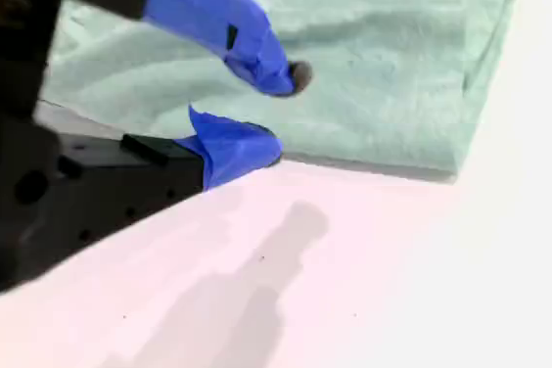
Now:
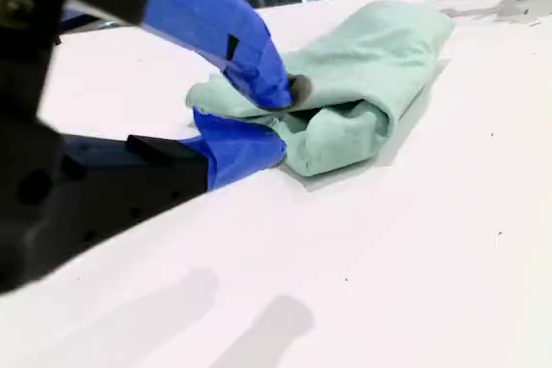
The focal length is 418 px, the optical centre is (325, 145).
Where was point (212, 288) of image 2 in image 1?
[34, 316]
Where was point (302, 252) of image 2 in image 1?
[118, 274]
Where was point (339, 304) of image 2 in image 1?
[138, 335]
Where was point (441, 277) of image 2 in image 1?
[225, 304]
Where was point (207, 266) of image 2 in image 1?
[30, 291]
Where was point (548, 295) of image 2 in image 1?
[296, 322]
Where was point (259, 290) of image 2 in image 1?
[74, 319]
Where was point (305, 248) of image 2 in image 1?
[121, 270]
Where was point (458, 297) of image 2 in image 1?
[231, 325]
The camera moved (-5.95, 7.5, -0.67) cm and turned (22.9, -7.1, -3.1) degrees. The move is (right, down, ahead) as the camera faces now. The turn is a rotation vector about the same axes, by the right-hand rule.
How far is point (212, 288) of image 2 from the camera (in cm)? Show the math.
In image 1: (34, 316)
Lens distortion: too large to triangulate
Depth by eye ~ 14.6 cm
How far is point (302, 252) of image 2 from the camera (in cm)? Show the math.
In image 1: (118, 274)
Lens distortion: too large to triangulate
Depth by eye ~ 15.3 cm
